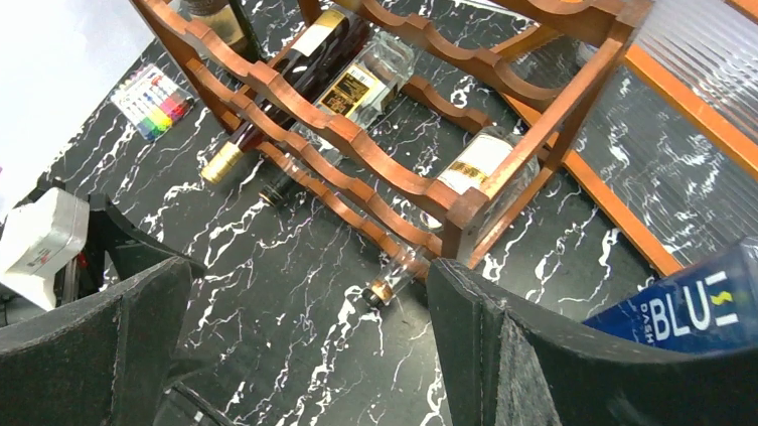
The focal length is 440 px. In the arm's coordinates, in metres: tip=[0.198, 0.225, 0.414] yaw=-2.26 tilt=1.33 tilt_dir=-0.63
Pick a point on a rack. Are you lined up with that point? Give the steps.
Rack: at (599, 20)
Spot straight below the gripper: (399, 377)
Offset right in the picture ≈ 0.195 m
Offset up in the picture ≈ 0.236 m
Picture right, in the arm's axes = (cos(yaw), sin(yaw)) = (cos(-2.26), sin(-2.26)) = (-0.636, -0.772)
Picture up, in the arm's axes = (-sin(yaw), cos(yaw)) = (0.772, -0.636)
Move = offset right × picture right + offset up × picture up = 0.195 × (-0.636, -0.772) + 0.236 × (0.772, -0.636) = (0.058, -0.301) m
New position = tip + move = (0.198, 0.225) + (0.058, -0.301) = (0.256, -0.076) m
Distance to move = √(0.058² + (-0.301)²) = 0.307 m
Lined up (within 0.02 m)? 0.307 ≥ 0.02, so no
